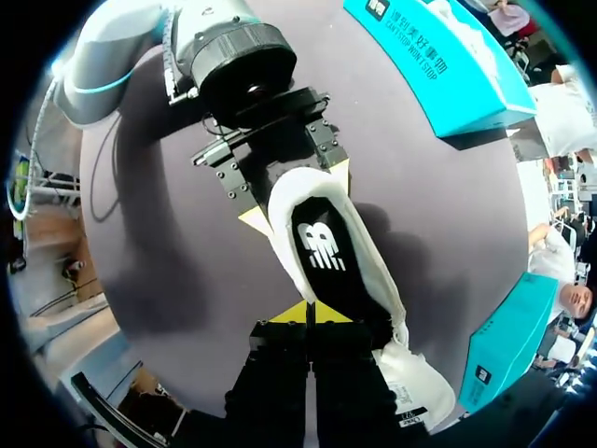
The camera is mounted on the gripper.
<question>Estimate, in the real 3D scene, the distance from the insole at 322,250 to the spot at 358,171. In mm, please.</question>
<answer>111</answer>
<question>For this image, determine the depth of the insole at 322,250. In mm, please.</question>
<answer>185</answer>
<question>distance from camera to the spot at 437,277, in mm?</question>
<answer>250</answer>
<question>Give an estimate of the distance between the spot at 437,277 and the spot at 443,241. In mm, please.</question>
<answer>56</answer>
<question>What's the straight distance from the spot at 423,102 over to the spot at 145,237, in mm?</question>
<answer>460</answer>
